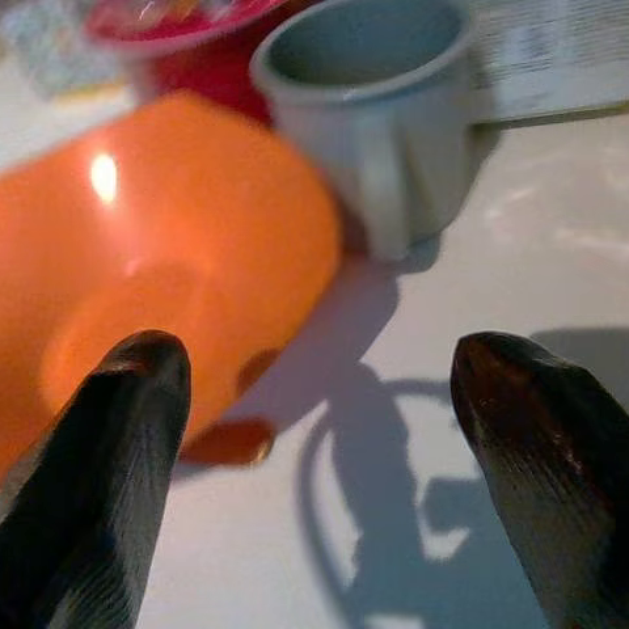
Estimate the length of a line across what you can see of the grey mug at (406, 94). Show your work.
Actual size ~ 6.7 cm
Edges: (316, 161), (471, 47)
Size in pixels = sqrt((471 - 316)**2 + (161 - 47)**2) = 192 px
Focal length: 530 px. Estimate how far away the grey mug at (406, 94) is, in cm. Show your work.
Depth = focal length * actual size / size in pixels = 530 * 6.7 / 192 = 18.5 cm
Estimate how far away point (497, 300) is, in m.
0.206
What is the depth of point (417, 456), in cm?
17.5
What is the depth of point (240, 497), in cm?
18.0
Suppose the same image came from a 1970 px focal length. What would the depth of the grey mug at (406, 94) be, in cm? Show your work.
Depth = focal length * actual size / size in pixels = 1970 * 6.7 / 192 = 68.7 cm
